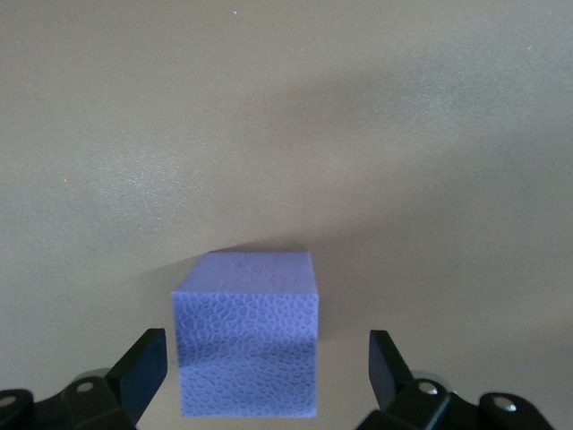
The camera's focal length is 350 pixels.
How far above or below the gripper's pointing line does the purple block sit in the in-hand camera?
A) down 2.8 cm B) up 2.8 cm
B)
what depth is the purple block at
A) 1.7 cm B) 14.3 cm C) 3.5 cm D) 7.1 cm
B)
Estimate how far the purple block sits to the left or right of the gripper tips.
Left 0.8 cm
